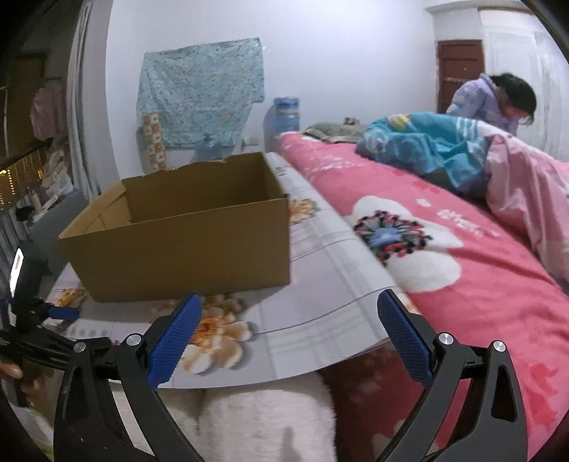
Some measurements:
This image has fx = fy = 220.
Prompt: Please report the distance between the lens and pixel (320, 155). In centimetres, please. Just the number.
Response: 63.4

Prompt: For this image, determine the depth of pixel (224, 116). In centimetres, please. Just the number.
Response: 184.7

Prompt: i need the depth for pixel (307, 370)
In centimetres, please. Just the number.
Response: 16.5

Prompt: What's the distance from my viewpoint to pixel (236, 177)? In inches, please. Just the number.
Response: 15.9

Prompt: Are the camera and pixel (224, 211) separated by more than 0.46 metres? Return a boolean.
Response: False

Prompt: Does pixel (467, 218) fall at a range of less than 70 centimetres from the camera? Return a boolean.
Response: True

